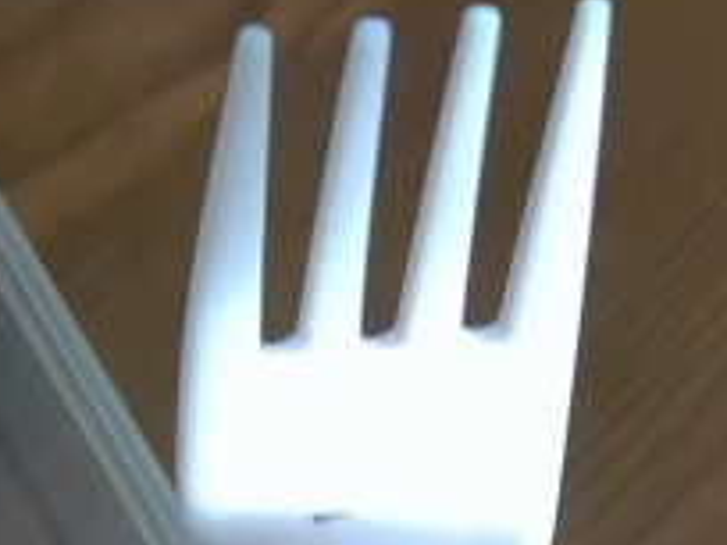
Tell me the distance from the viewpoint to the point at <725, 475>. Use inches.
12.9 inches

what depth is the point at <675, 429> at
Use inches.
12.9 inches

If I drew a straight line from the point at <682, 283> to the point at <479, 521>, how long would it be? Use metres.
0.266 metres

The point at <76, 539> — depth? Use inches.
10.8 inches

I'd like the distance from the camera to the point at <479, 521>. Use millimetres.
92 millimetres

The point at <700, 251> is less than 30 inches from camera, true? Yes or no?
yes

